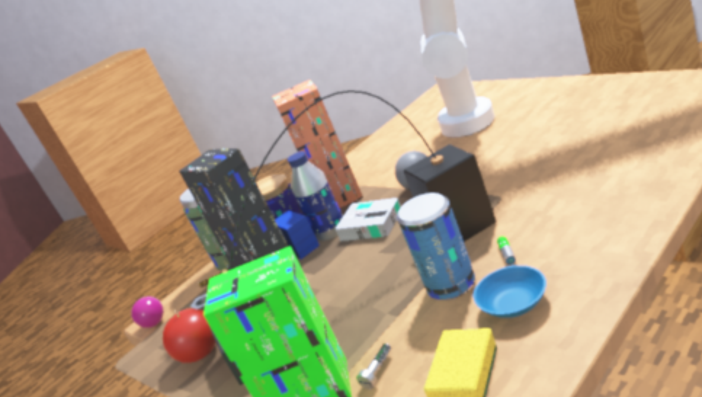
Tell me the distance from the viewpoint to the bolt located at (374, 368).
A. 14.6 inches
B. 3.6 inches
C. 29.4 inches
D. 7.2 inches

C

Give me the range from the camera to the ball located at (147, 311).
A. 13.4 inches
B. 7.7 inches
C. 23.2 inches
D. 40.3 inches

D

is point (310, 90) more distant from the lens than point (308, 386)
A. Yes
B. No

A

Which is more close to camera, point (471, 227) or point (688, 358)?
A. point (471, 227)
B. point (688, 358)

A

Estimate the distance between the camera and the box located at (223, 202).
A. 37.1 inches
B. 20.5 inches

A

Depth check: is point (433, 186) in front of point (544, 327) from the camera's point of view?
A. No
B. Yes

A

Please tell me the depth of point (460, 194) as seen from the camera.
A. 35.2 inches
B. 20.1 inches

A

